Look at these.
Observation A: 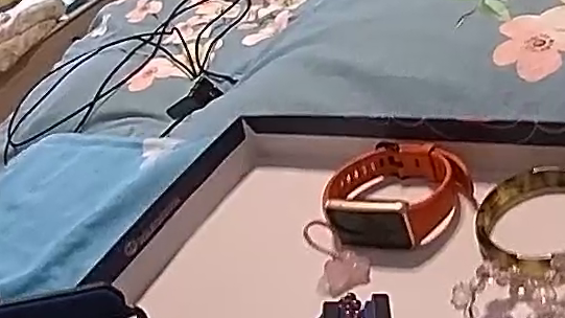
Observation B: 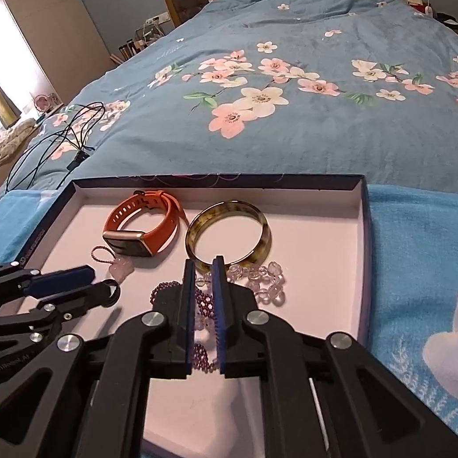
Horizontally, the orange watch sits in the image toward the left.
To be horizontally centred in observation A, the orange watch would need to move left.
